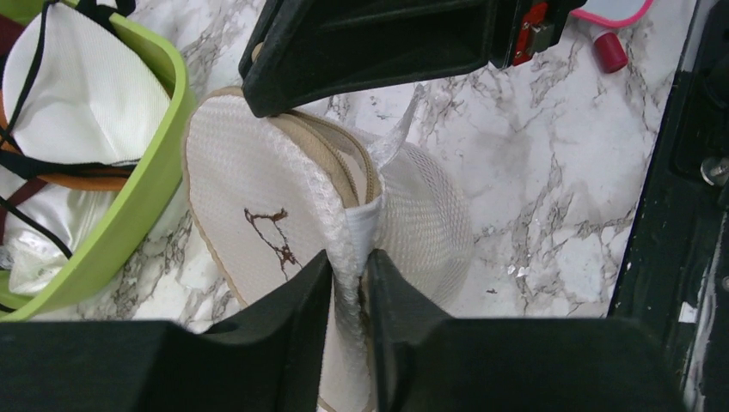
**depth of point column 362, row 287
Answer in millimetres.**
127 mm.

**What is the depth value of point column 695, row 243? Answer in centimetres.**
32 cm.

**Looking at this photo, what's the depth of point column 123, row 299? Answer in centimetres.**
34 cm.

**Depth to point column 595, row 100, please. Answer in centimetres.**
36 cm.

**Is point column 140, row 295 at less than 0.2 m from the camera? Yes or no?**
No.

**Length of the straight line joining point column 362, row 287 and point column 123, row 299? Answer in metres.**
0.32 m.

